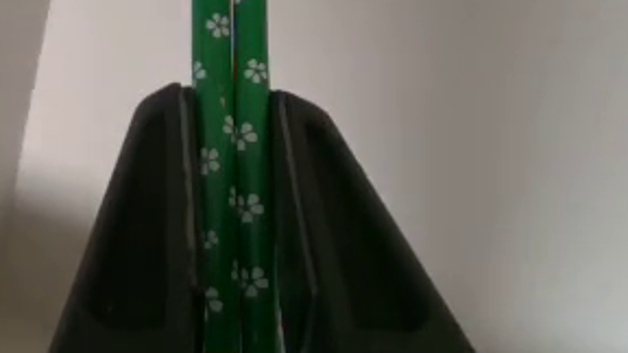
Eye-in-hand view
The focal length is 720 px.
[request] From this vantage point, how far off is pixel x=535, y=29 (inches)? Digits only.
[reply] 11.7
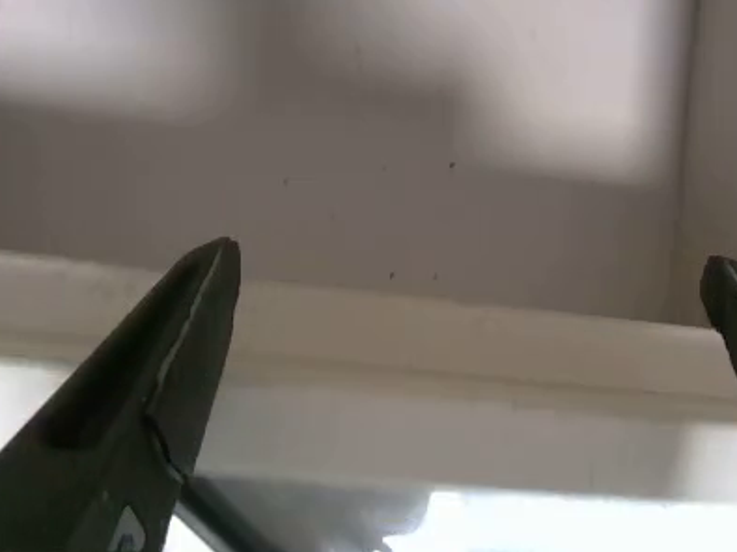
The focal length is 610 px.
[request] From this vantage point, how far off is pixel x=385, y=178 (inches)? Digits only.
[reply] 11.9
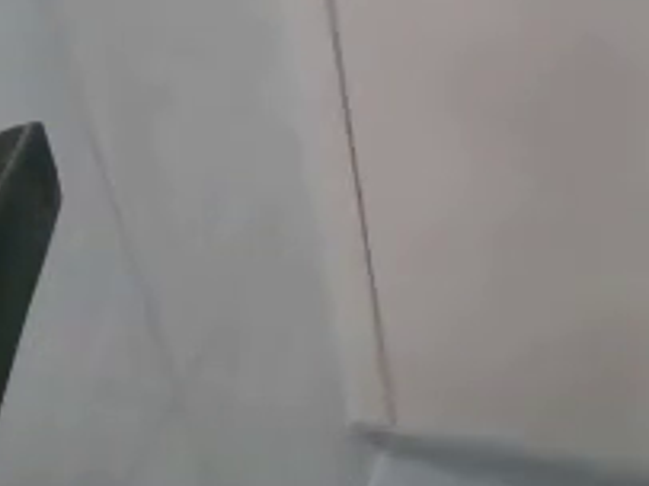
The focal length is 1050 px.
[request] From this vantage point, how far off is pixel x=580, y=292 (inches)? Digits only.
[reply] 25.9
